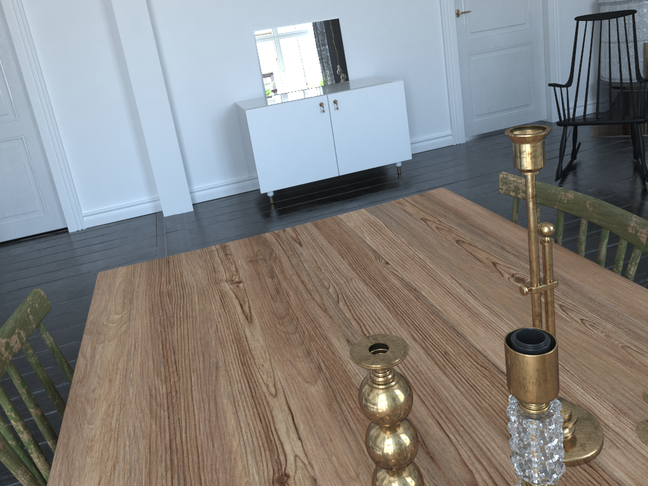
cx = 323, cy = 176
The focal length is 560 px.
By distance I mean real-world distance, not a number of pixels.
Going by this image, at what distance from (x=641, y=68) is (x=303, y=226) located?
4.31 metres

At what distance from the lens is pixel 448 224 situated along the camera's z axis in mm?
1428

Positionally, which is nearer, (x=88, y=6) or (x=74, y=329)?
(x=74, y=329)

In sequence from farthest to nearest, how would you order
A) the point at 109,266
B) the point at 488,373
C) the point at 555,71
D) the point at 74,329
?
1. the point at 555,71
2. the point at 109,266
3. the point at 74,329
4. the point at 488,373

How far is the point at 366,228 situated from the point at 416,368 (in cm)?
62

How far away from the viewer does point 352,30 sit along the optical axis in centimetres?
453

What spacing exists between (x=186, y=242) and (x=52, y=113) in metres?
1.42

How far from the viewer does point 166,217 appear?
166 inches

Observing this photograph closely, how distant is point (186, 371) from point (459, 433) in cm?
48

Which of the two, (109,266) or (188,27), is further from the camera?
(188,27)

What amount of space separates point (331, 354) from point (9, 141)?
388 centimetres

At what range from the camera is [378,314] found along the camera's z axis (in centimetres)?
107

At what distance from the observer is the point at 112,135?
165 inches

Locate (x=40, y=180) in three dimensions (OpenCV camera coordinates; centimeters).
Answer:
(-211, 3, 416)

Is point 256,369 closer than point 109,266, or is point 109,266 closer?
point 256,369

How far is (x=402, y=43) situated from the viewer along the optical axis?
468cm

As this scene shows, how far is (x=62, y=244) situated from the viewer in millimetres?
3982

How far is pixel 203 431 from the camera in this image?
0.82m

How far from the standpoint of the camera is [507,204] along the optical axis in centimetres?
343

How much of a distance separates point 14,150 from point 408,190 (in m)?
2.87

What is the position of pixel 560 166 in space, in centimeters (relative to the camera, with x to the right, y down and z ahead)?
(155, -6, 363)

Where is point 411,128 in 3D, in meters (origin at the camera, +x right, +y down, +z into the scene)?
(0.76, -0.42, 4.87)

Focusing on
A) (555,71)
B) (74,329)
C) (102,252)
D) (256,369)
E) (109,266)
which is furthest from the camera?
(555,71)
